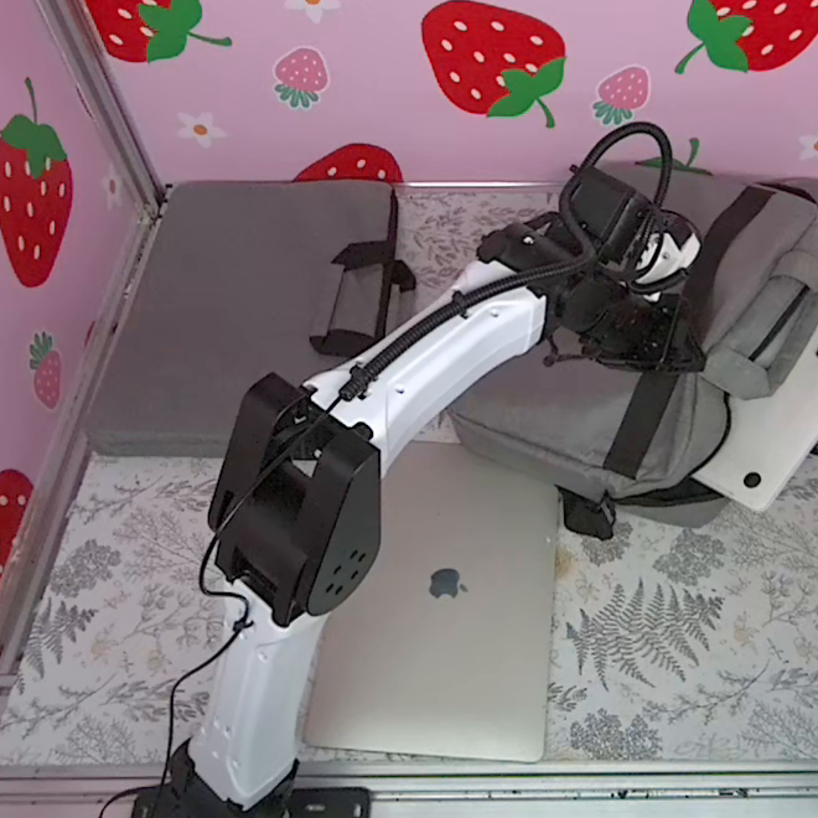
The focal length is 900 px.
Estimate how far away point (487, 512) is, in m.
0.936
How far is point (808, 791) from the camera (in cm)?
78.9
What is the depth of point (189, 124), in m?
1.187
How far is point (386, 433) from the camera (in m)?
0.534
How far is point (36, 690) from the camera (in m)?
0.835
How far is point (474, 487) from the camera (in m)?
0.951
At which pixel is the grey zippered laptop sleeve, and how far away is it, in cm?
(224, 277), 108.8 cm
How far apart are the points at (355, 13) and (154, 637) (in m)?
0.703
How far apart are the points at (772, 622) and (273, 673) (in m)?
0.499
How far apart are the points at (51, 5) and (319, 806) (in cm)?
86.6
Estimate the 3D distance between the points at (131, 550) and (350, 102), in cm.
59.0
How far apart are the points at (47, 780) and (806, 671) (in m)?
0.694
